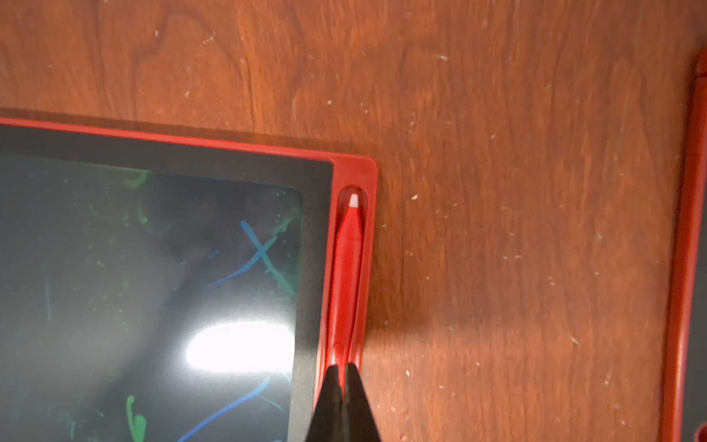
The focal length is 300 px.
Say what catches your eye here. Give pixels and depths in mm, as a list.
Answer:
- red stylus (347,269): 104 mm

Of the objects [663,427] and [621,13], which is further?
[663,427]

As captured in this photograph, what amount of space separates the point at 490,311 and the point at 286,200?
8.2 centimetres

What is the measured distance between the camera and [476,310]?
0.360 feet

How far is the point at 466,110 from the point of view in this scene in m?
0.097

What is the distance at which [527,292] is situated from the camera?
108 mm

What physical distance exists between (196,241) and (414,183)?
7.9 cm

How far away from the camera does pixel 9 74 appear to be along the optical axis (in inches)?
3.77

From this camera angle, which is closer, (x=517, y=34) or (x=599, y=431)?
(x=517, y=34)

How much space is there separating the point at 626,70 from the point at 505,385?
0.350ft

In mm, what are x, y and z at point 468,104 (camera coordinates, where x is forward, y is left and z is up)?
(97, -37, 35)

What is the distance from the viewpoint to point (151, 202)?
4.04 inches

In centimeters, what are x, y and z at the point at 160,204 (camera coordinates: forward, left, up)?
(10.3, 6.8, 0.6)

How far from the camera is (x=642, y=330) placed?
110mm

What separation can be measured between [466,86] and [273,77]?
0.204 feet

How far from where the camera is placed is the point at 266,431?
0.390 feet

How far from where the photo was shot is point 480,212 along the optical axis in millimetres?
103
